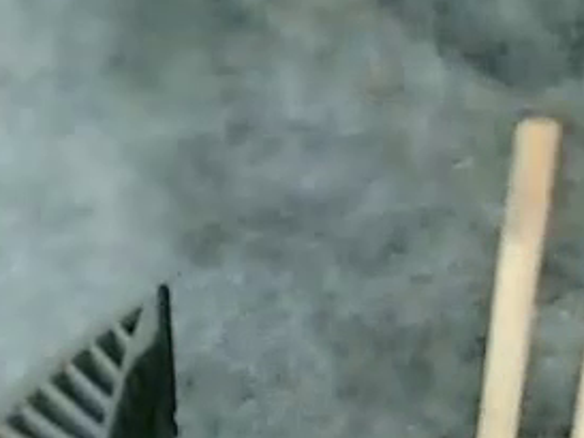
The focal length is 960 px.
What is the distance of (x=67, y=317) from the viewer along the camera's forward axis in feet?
0.455

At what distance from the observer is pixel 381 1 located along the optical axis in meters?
0.123

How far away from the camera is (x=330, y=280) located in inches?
5.39

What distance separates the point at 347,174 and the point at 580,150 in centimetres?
3.1

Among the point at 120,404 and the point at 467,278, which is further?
the point at 467,278

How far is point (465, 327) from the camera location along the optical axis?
0.140 meters

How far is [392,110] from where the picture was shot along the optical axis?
12.8 centimetres

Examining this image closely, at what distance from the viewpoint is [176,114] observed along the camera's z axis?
0.419 ft

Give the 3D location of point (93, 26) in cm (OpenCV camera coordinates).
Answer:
(-2.5, -2.5, 12.3)

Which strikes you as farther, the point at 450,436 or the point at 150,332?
the point at 450,436

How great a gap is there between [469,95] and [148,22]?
0.141ft

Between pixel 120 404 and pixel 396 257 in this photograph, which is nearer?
pixel 120 404

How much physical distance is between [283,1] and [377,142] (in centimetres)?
2.3

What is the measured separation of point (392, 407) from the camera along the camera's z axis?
0.476 ft

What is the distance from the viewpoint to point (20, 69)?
0.409 feet

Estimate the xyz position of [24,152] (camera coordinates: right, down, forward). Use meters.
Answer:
(-0.036, -0.009, 0.129)

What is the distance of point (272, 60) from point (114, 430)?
0.172ft

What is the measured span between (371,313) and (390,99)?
3.2 centimetres

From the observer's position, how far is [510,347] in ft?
0.463

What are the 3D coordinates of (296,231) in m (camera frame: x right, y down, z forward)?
(0.001, 0.002, 0.134)

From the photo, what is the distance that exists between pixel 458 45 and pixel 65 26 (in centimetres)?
5.1
